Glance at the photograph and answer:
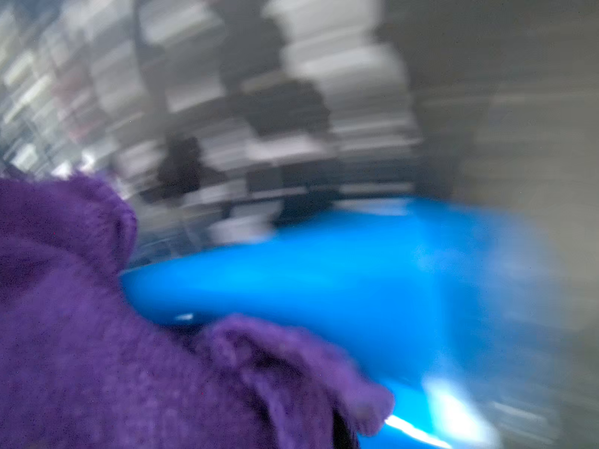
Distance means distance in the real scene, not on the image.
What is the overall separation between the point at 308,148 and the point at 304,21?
0.026 metres

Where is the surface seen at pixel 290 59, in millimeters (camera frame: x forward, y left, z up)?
(62, 2, 37)

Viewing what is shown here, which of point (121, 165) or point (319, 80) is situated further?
point (121, 165)

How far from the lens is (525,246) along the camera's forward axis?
0.061 metres

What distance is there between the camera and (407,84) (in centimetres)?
5.6

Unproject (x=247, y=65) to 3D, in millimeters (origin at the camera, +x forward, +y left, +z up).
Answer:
(65, 13, 38)

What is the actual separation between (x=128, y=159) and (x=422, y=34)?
97mm

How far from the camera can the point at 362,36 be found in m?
0.055

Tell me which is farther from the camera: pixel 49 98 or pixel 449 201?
pixel 49 98

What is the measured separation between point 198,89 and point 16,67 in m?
0.079

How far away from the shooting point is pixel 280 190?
77mm

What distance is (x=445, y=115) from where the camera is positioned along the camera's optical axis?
56 millimetres

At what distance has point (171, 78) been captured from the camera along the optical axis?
7.4 centimetres

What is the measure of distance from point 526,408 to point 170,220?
5.31 inches

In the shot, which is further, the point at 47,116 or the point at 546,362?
the point at 47,116

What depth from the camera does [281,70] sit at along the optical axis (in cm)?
6.3

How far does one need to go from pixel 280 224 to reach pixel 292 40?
0.046 metres

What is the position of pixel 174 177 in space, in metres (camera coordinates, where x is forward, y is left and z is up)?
(0.088, 0.044, 0.015)

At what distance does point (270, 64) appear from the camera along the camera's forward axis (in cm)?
6.4

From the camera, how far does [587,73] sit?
0.047 m

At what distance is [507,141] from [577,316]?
47 mm
